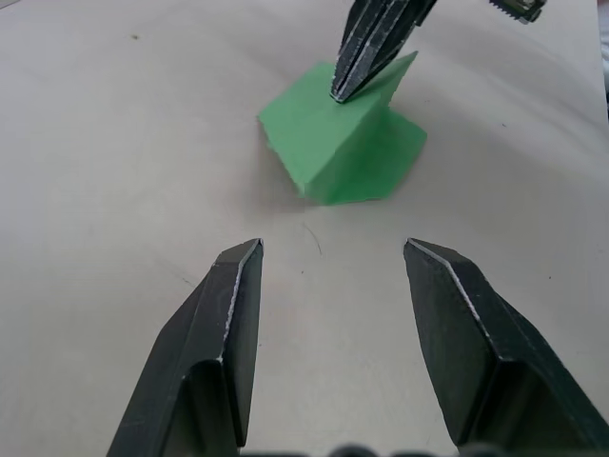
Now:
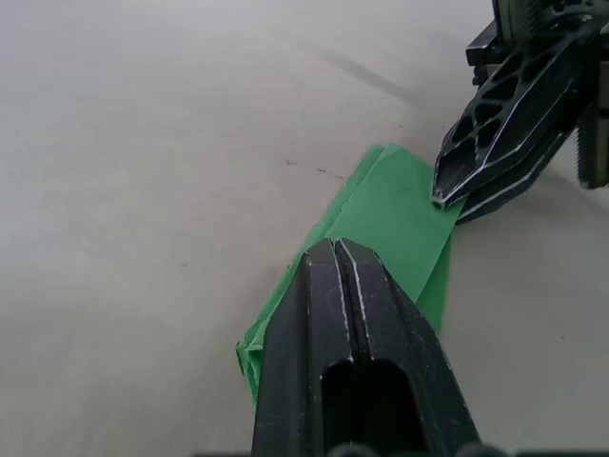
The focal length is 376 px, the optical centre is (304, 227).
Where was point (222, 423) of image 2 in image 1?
[300, 231]
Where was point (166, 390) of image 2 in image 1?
[276, 215]
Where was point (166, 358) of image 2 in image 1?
[276, 203]
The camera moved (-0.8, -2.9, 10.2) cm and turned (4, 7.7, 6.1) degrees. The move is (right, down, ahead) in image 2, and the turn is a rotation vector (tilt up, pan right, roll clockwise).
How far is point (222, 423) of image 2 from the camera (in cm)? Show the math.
Same point in image 1: (300, 231)
Lens distortion: small
Without the rotation = (300, 231) rotated by (-4, -7.7, -6.1) degrees = (251, 261)
Parallax in y = 261 − 423 = -162 px
Pixels from centre = 261 − 227 = 34 px
Depth = (focal length × move down − pixels from centre × move ahead) ÷ parallax = (376 × (-2.9) − 34 × 10.2) ÷ (-162) = (-1090.4 − 346.8) ÷ (-162) = -1437.2 ÷ (-162) = 8.9 cm
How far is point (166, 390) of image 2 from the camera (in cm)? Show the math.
Same point in image 1: (276, 215)
Lens distortion: small
Without the rotation = (276, 215) rotated by (-4, -7.7, -6.1) degrees = (225, 247)
Parallax in y = 247 − 390 = -143 px
Pixels from centre = 247 − 227 = 20 px
Depth = (focal length × move down − pixels from centre × move ahead) ÷ parallax = (376 × (-2.9) − 20 × 10.2) ÷ (-143) = (-1090.4 − 204) ÷ (-143) = -1294.4 ÷ (-143) = 9.1 cm
